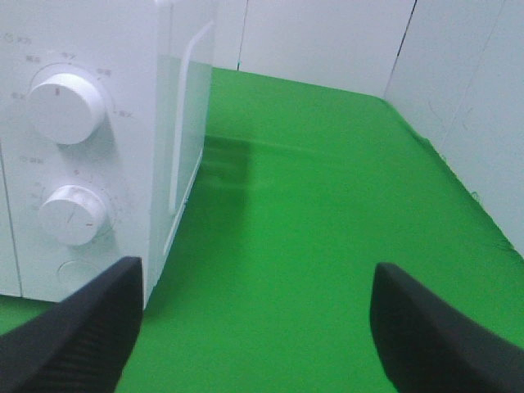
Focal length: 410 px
Question: sideways offset the bigger white knob @ <66, 110> vs gripper
(Unit: cm) Tell me briefly.
Answer: For the bigger white knob @ <66, 110>: 10.4 centimeters to the left.

Question: how much further does the gripper need to advance to be level with the bigger white knob @ <66, 110>
(Unit: cm) Tell me briefly.
Answer: Around 12.4 centimeters forward.

Question: How far is the bigger white knob @ <66, 110> displaced vertically from the end effector's aim, in the end effector frame? (Unit: cm) Tell me briefly.
Answer: The bigger white knob @ <66, 110> is 2.8 centimeters up.

